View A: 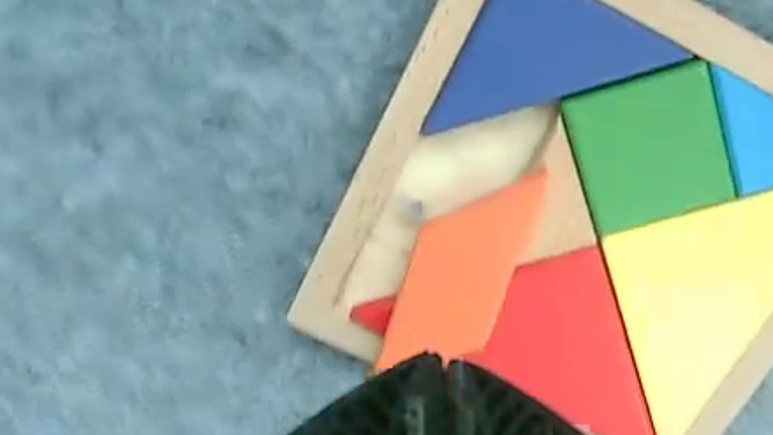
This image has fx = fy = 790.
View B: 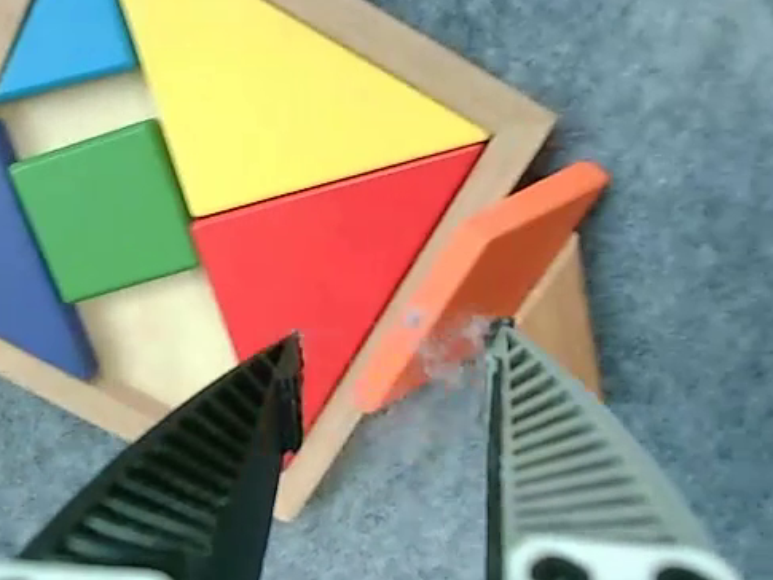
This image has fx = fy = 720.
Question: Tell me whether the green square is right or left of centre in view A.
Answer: Right

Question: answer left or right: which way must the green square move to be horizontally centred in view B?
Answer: Right

